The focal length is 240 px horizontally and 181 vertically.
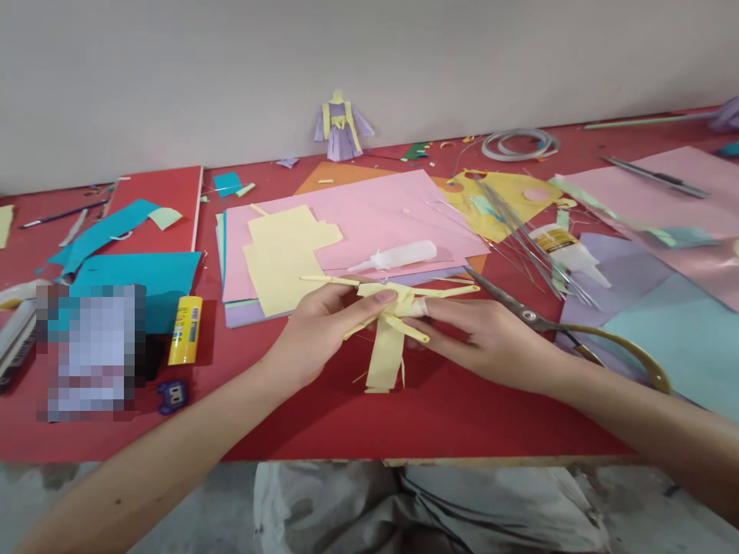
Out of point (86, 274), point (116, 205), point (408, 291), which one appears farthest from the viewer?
point (116, 205)

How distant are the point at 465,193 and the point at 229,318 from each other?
387mm

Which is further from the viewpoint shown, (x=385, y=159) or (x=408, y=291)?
(x=385, y=159)

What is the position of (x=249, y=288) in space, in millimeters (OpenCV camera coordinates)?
(-149, 19, 278)

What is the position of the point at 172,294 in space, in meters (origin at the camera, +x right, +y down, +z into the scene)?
(-0.251, 0.030, 0.269)

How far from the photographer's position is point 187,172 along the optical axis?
377 millimetres

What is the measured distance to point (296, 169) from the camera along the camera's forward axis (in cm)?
40.2

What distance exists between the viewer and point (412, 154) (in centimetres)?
41.8

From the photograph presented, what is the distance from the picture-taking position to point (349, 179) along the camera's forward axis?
0.385 m

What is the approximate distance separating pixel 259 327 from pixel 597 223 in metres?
0.442

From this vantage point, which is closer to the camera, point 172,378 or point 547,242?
point 172,378

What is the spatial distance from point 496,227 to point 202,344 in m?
0.406

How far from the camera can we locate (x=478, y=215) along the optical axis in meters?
0.351

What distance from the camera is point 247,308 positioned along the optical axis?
26.5 centimetres

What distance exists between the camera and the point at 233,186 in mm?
377

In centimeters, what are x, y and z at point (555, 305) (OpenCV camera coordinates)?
(18.9, 4.0, 29.3)

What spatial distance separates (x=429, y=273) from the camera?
301 millimetres

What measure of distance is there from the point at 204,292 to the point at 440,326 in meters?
0.279

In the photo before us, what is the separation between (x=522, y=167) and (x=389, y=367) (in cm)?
42.6

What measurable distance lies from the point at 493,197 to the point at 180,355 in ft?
1.543

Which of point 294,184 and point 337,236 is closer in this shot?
point 337,236

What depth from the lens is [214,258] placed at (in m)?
0.307

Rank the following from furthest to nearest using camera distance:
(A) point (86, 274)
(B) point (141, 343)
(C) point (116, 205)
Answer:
(C) point (116, 205) > (A) point (86, 274) > (B) point (141, 343)
